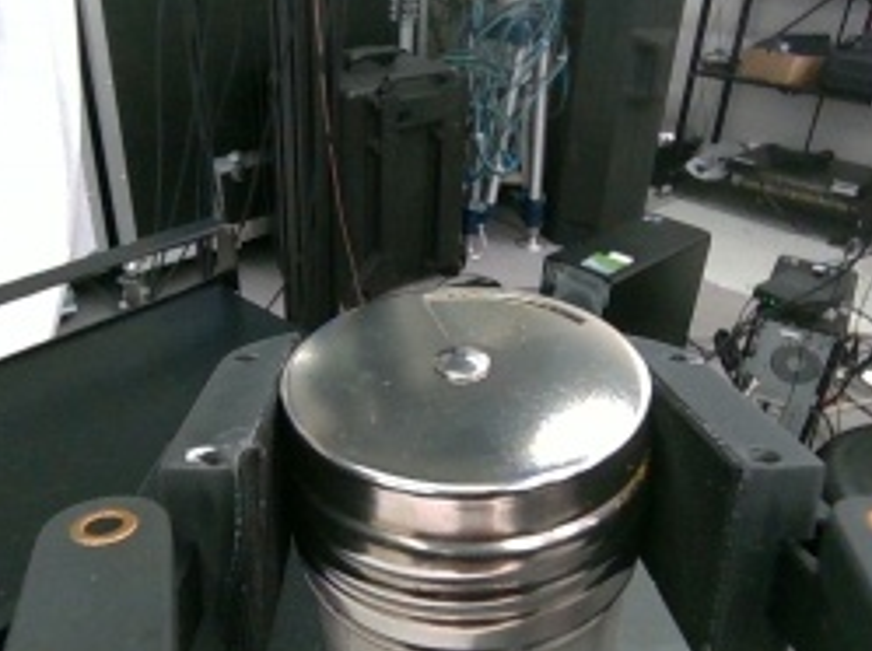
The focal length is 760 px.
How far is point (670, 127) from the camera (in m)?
2.965
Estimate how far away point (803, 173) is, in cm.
258.8
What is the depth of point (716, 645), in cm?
7.5
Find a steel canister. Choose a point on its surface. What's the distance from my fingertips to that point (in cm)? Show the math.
Where the fingertips would meet: at (444, 395), depth ~ 11.2 cm
Steel canister: at (467, 512), depth ~ 7.0 cm
Forward = object depth - fingertip depth = 7.0 - 11.2 = -4.2 cm
Right of the fingertips ~ -0.1 cm
Down from the fingertips ~ 0.8 cm
Total distance = sqrt(forward**2 + right**2 + down**2) = sqrt((-4.2)**2 + (-0.1)**2 + 0.8**2) = 4.3 cm
